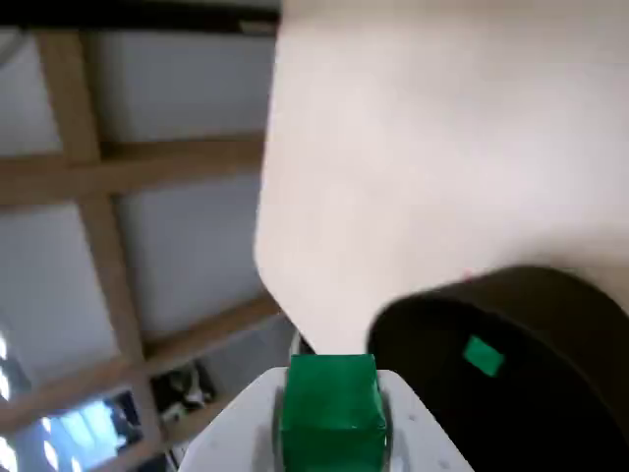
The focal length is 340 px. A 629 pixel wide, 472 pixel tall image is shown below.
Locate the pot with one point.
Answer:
[551, 394]

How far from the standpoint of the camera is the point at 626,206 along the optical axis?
16.0 cm
